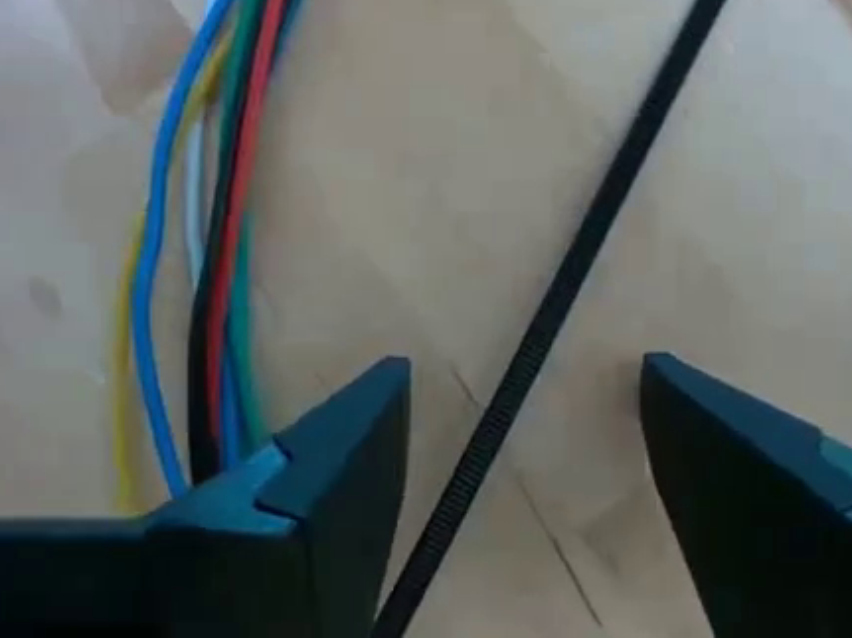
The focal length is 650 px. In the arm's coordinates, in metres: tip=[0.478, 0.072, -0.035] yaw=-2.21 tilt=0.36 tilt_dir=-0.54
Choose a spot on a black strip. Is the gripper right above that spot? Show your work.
Black strip: pixel (477, 459)
Where the gripper would land: (547, 390)
Offset right in the image ≈ -0.012 m
Offset up in the image ≈ -0.011 m
Image right, in the arm's axes = (cos(yaw), sin(yaw)) = (cos(-2.21), sin(-2.21)) = (-0.597, -0.803)
Image up, in the arm's axes = (-sin(yaw), cos(yaw)) = (0.803, -0.597)
Move = offset right × image right + offset up × image up = -0.012 × (-0.597, -0.803) + (-0.011) × (0.803, -0.597) = (-0.002, 0.016) m
New position = tip + move = (0.478, 0.072) + (-0.002, 0.016) = (0.476, 0.088) m
Length of the move = √((-0.002)² + 0.016²) = 0.016 m
Lined up (within 0.02 m)? 0.016 < 0.02, so yes
